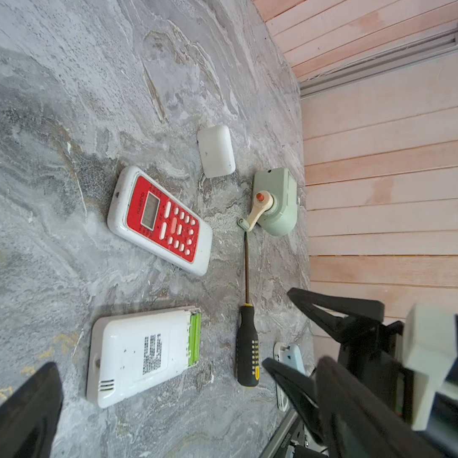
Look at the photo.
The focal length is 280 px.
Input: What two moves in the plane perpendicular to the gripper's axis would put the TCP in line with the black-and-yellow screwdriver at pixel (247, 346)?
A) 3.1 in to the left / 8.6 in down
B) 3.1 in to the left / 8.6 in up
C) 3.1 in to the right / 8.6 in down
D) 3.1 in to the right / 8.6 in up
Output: C) 3.1 in to the right / 8.6 in down
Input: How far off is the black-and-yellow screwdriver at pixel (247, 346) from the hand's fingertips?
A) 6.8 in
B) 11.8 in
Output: B) 11.8 in
